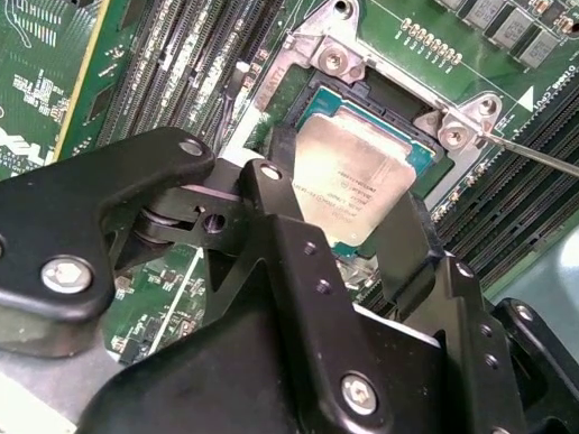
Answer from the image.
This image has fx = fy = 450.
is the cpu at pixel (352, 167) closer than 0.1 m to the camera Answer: no
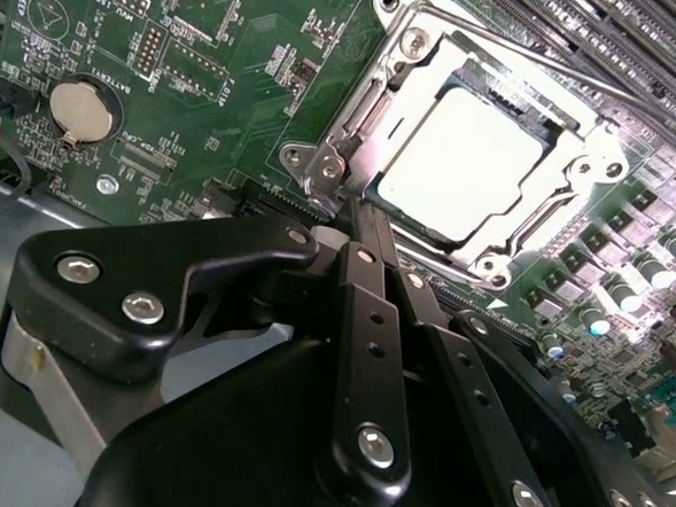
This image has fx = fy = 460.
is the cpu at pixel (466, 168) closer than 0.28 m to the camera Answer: yes
